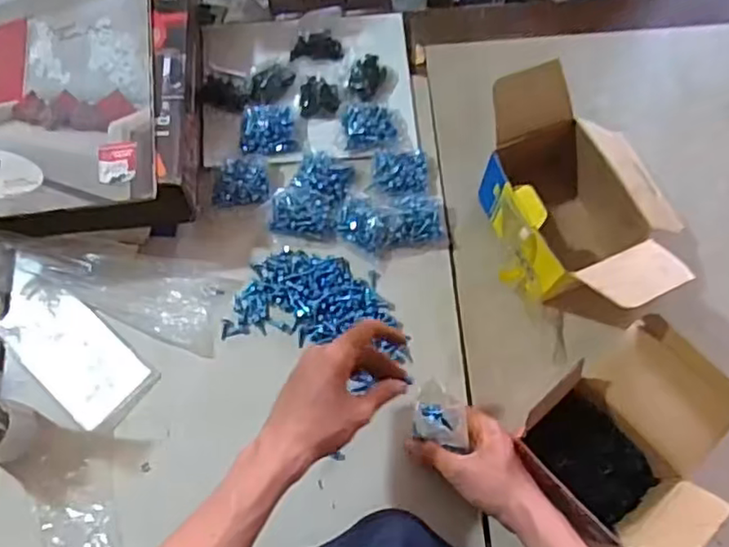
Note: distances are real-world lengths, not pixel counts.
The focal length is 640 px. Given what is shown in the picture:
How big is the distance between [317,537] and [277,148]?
16.26 inches

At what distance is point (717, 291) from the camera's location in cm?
69.9

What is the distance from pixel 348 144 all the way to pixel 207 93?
178 mm

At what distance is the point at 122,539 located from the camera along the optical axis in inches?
23.75

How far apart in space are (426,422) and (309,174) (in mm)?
304

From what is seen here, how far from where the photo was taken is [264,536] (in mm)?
601

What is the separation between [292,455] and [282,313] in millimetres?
237

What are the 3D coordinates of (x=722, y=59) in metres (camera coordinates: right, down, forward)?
(0.430, -0.258, 0.775)

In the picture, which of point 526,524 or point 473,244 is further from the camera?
point 473,244

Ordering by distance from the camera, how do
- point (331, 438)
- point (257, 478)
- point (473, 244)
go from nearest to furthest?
point (257, 478), point (331, 438), point (473, 244)

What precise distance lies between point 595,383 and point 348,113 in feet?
1.27

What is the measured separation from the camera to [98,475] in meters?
0.62

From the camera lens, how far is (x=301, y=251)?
69.8 cm

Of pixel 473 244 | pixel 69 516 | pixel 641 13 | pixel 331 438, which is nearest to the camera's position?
pixel 331 438

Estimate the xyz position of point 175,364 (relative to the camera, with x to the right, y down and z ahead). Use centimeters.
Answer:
(-19.5, 9.4, 66.0)

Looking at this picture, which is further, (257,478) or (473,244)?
(473,244)

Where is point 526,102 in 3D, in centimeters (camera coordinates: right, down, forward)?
(15.7, -16.7, 62.7)

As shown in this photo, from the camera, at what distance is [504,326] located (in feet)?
2.24

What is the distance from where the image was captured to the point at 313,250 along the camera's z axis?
69.9 cm

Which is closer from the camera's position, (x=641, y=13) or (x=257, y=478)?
(x=257, y=478)

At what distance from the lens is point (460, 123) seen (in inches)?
29.91

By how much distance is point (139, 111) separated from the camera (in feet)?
2.08

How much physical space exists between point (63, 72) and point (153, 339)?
0.29 metres
